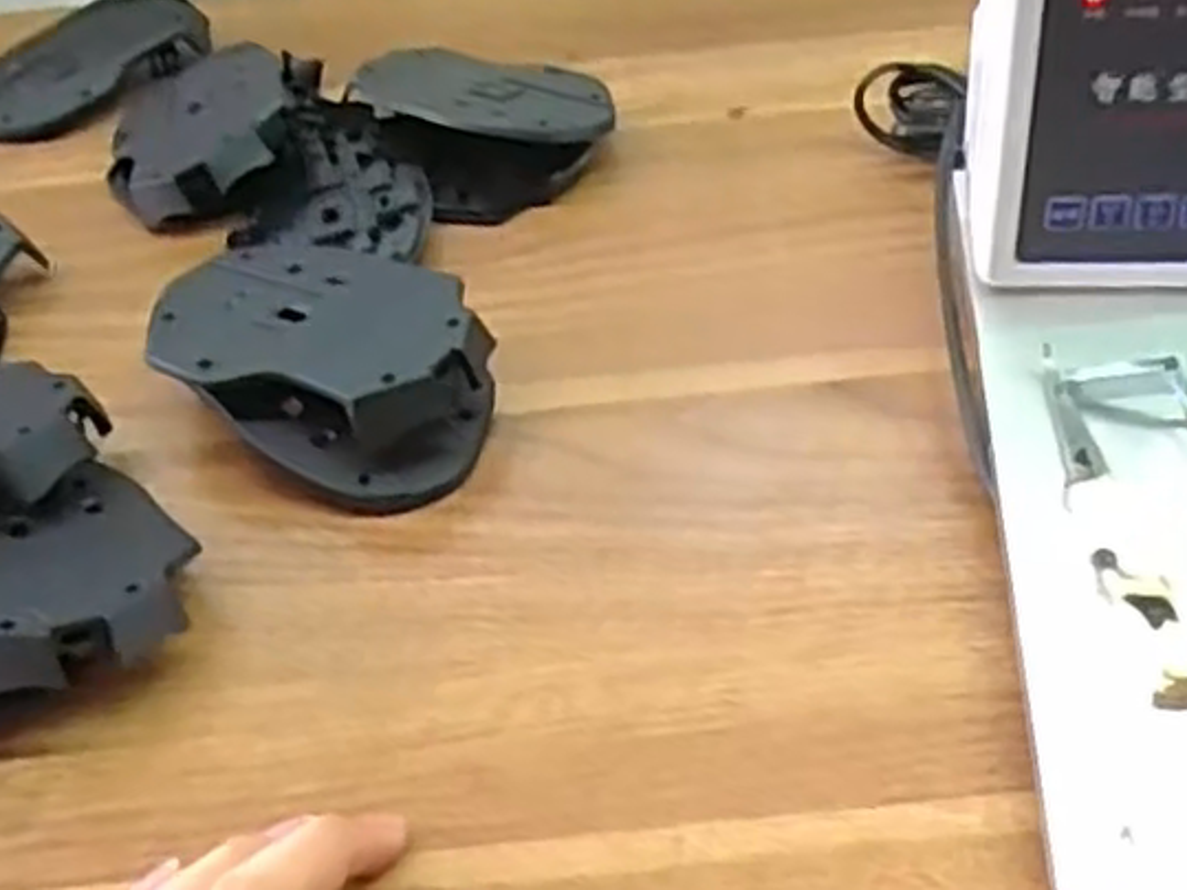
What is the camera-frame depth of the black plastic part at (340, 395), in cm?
45.4
